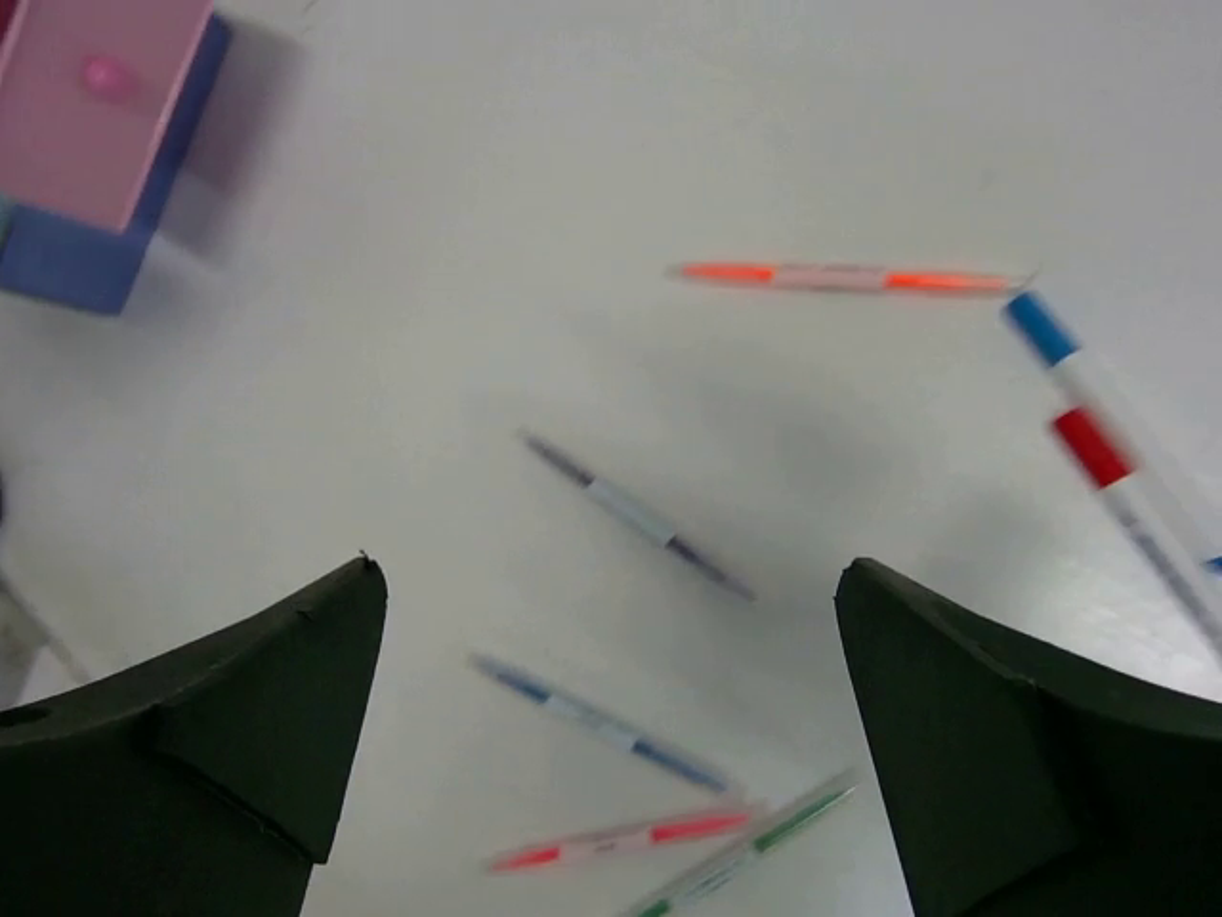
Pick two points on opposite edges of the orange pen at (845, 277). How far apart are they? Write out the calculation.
Physical span ≈ 14.8 cm
Opposite edges: (678, 272), (1026, 284)
Span in the image = √((1026 − 678)² + (284 − 272)²) = 348 px
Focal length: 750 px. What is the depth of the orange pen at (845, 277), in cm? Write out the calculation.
Depth = focal length × physical span ÷ span in the image = 750 × 14.8 ÷ 348 = 31.9 cm
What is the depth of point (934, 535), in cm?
30.0
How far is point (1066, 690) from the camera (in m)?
0.08
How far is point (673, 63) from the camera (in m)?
0.37
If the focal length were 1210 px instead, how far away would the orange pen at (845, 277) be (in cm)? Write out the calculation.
Depth = focal length × physical span ÷ span in the image = 1210 × 14.8 ÷ 348 = 51.5 cm
